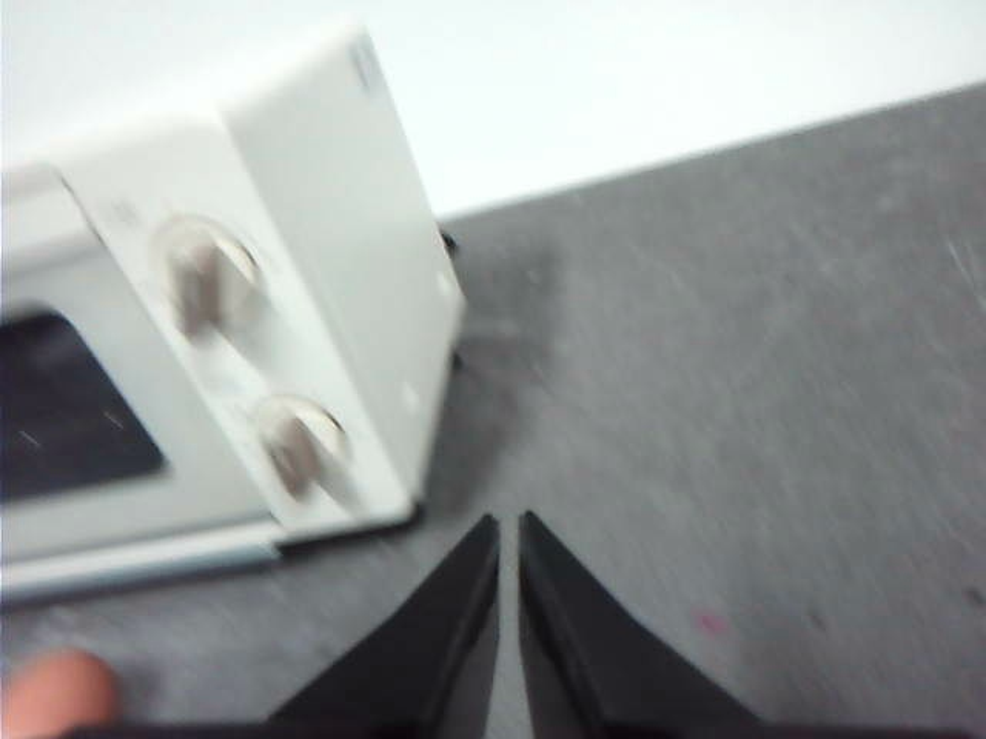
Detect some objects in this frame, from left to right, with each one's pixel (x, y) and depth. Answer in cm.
- orange round object: [54, 693]; 26.8 cm
- white toaster oven: [231, 299]; 24.7 cm

